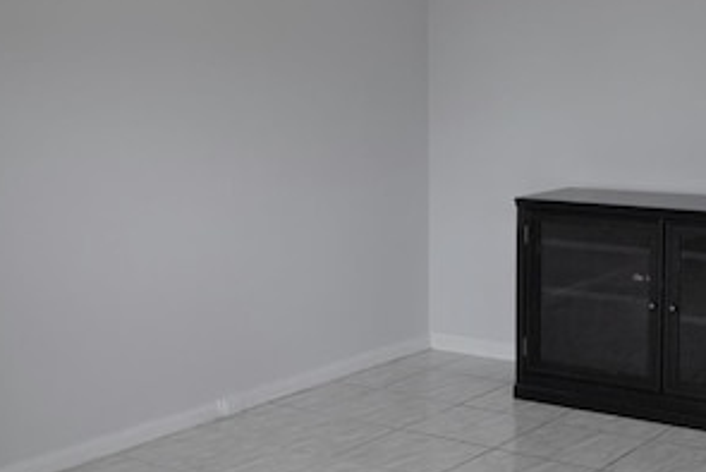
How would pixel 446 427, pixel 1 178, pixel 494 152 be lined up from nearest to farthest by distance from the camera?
pixel 1 178 → pixel 446 427 → pixel 494 152

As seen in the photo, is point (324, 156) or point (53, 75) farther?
point (324, 156)

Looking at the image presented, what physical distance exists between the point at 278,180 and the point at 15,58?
1.33m

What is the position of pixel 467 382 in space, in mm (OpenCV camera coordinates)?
(498, 631, 5260)

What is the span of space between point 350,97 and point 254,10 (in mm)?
694

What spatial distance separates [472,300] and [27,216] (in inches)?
93.2

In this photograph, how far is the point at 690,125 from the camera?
4.92 metres

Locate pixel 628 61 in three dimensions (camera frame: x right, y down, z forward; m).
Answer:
(1.15, -0.73, 5.05)

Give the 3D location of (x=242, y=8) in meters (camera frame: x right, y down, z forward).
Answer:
(-0.42, -0.88, 4.68)

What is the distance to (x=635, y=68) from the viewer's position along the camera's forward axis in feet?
16.5

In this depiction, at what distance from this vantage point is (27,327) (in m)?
4.04

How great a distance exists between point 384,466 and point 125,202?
1290mm

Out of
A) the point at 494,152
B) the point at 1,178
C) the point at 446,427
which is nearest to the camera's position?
the point at 1,178

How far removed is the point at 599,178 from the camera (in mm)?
5198

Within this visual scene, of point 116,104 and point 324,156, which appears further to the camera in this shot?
point 324,156

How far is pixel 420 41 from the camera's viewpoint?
5.62 metres

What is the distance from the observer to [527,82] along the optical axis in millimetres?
5358

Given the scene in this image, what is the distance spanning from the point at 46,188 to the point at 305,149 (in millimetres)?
1311

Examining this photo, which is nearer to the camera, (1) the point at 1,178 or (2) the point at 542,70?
(1) the point at 1,178

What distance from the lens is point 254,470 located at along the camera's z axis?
4.16m

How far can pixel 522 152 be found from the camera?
542cm

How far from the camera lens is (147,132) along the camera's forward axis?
4348 mm

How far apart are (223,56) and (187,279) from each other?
0.85 meters
